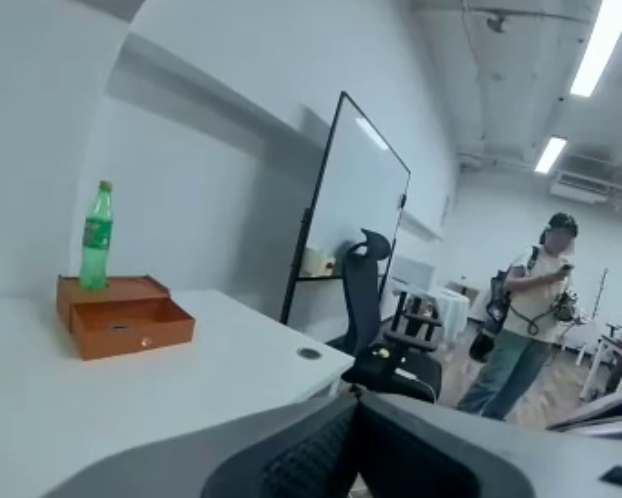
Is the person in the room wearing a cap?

Yes, the person is wearing a dark cap.

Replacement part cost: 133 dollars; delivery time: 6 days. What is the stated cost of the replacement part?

133 dollars

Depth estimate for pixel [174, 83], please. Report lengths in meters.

0.87 metres.

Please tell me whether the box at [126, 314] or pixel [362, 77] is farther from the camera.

Pixel [362, 77].

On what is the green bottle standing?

The green bottle is standing on the orange-brown box with an open drawer.

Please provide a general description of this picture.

The picture shows an indoor workspace with a white table, a whiteboard, a black office chair and a person standing in the background.

